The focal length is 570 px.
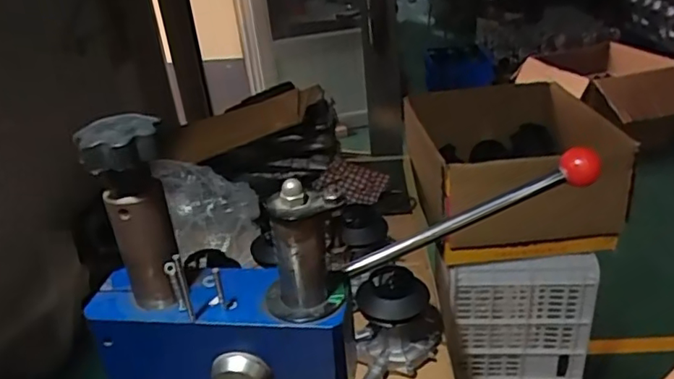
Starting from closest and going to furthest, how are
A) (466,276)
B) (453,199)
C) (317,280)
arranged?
(317,280)
(453,199)
(466,276)

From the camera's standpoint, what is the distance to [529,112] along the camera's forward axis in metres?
1.405

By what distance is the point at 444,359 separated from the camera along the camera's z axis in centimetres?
89.4

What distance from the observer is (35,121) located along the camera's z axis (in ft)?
3.828

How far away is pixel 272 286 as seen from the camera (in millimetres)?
453

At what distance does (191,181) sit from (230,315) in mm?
717

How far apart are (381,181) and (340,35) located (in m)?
1.056

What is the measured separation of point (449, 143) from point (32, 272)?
0.917 m

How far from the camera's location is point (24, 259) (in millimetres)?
902

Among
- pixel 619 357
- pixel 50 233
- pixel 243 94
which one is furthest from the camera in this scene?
pixel 243 94

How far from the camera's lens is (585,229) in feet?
3.885

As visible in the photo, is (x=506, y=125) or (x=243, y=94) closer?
(x=506, y=125)

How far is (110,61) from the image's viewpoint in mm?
1272

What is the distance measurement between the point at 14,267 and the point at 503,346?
104.5 cm

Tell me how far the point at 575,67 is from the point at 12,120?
2212mm

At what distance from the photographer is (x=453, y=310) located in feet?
4.323

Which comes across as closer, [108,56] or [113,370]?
[113,370]

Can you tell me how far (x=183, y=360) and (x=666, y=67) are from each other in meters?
2.385

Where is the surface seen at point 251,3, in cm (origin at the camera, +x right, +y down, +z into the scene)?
(-31.3, -67.9, 207.5)

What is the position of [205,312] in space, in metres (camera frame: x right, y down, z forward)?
(-0.102, 0.095, 0.440)

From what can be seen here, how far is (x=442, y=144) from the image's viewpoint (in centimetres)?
136.7

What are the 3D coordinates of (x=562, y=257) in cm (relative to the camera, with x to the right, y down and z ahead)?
(48.2, 14.6, 121.4)

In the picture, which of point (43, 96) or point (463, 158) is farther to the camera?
point (463, 158)
